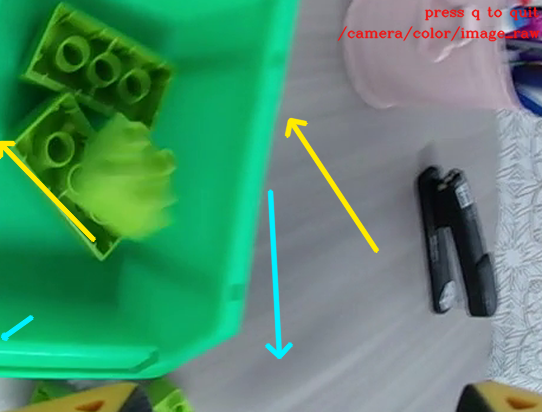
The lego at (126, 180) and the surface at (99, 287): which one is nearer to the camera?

The lego at (126, 180).

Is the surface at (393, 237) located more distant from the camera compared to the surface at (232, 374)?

Yes.

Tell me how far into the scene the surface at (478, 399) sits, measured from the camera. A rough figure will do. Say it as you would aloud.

Three inches.

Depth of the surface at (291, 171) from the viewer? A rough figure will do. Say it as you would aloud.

Twelve inches.

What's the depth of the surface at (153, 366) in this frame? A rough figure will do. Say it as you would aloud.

Eight inches.

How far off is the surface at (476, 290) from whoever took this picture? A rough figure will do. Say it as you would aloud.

Sixteen inches.

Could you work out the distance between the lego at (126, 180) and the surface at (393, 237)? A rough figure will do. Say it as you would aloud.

Eleven inches.

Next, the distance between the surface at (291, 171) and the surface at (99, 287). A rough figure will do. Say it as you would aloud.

Six inches.

